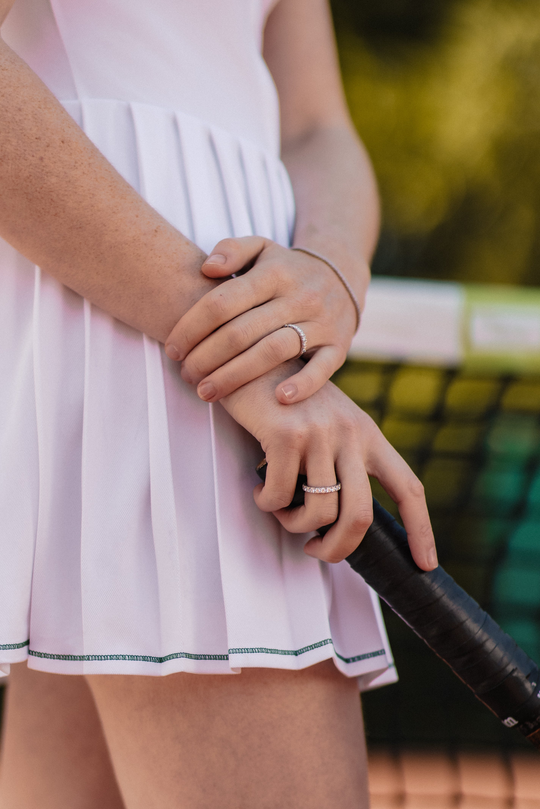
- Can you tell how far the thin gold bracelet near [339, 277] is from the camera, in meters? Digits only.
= 0.618
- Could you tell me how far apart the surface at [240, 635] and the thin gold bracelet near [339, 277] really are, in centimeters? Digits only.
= 22.3
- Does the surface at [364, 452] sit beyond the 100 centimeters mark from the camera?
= Nope
